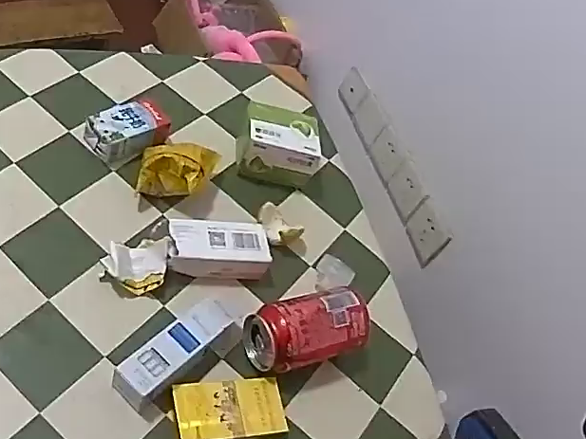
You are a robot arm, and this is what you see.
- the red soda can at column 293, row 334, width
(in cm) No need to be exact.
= 6
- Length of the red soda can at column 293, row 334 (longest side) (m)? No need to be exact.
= 0.12
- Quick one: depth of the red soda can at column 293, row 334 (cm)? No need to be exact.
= 50
